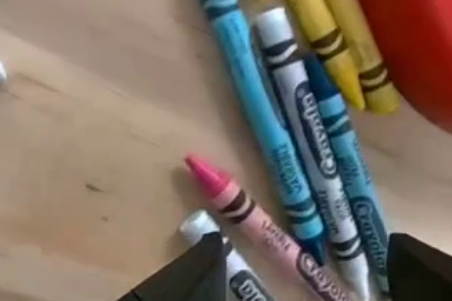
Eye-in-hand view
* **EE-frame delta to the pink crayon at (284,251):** left 0.7 centimetres, then down 1.2 centimetres, then forward 1.9 centimetres
